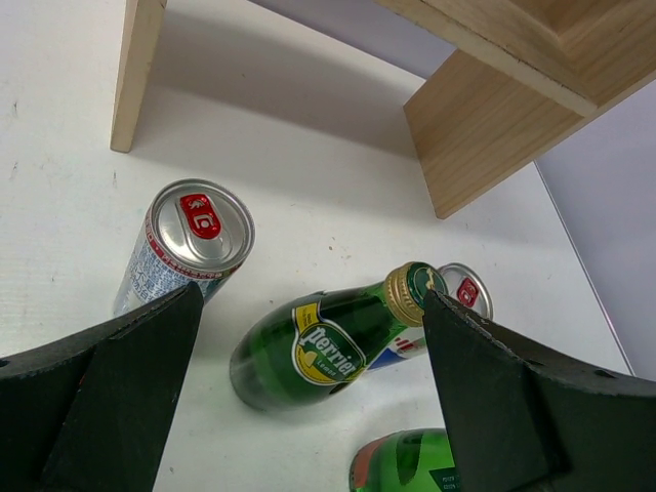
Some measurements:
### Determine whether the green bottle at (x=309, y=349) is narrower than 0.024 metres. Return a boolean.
false

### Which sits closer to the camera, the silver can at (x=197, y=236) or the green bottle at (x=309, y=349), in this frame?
the silver can

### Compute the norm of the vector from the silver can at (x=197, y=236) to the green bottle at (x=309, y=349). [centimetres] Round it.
8 centimetres

